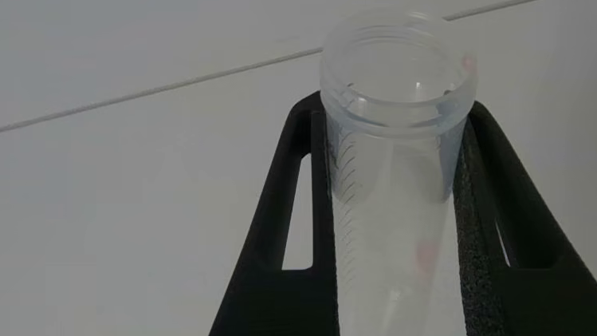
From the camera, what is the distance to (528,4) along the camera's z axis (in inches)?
15.04

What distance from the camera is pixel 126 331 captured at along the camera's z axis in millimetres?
405

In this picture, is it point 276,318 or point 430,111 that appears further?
point 430,111

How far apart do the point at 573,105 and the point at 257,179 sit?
0.793ft

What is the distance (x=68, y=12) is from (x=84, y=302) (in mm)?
284

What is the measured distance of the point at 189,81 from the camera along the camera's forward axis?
0.46 m

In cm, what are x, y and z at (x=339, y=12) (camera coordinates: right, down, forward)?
(3.5, -13.3, 42.9)

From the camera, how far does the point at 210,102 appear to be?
44.2 centimetres

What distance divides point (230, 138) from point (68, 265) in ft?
0.54

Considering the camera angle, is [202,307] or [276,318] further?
[202,307]

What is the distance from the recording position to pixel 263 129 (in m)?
0.42

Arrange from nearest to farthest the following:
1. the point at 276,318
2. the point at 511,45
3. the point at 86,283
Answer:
the point at 276,318 < the point at 511,45 < the point at 86,283

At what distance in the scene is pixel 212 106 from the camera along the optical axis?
440 millimetres

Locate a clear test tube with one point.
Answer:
(391, 165)

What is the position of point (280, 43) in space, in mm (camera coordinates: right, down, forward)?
(-14, -107, 438)

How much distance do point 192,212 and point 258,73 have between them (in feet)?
0.41

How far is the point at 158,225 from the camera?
423 millimetres

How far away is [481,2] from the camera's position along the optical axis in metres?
0.39
